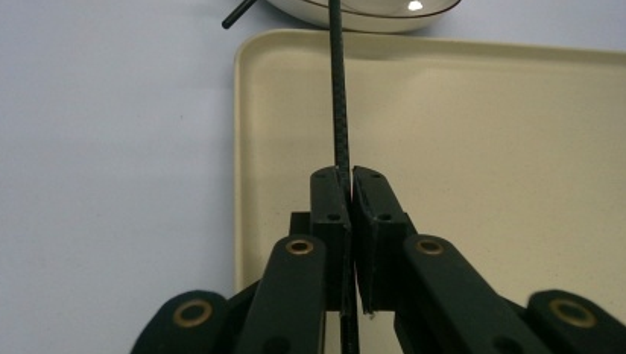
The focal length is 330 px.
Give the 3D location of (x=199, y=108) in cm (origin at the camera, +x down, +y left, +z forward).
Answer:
(-3.6, 6.0, 17.3)

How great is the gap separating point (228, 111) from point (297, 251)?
0.407ft

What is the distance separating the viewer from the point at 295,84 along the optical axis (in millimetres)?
194

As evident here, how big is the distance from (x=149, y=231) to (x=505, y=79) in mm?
244

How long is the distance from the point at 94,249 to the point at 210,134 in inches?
2.79

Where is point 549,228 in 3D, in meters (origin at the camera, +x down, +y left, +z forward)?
(0.025, -0.115, 0.160)

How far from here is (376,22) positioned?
20.7 cm

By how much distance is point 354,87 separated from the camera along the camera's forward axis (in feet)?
0.66

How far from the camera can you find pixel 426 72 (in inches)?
8.80

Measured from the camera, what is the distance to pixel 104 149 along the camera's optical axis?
14.9 cm

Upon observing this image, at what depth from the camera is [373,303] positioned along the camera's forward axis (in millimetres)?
80

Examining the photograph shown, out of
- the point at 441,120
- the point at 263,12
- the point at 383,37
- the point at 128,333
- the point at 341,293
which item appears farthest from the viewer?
the point at 263,12

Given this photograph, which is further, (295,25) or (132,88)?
(295,25)

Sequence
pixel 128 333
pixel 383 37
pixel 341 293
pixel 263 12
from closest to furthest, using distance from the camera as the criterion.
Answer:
1. pixel 341 293
2. pixel 128 333
3. pixel 383 37
4. pixel 263 12

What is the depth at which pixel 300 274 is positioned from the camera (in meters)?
0.06

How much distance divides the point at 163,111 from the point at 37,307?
9.9 cm

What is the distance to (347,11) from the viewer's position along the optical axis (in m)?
0.20

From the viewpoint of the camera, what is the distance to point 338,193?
9.0 centimetres

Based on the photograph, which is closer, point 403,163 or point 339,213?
point 339,213

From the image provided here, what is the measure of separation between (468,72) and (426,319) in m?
0.22

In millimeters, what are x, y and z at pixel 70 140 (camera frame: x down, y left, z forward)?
(-17, 111, 150)

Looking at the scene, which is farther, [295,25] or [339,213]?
[295,25]

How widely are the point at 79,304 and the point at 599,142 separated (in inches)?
11.24
